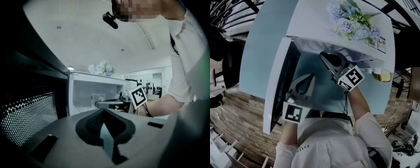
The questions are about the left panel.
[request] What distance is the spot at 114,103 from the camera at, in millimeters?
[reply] 168 mm.
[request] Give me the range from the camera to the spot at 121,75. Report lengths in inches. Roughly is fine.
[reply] 201 in.
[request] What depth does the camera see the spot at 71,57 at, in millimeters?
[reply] 3662 mm.
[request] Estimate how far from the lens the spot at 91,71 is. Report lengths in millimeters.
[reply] 268 mm.
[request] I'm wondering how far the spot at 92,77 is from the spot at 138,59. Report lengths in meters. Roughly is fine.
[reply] 4.33 m.
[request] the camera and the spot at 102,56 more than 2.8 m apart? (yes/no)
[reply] Yes.
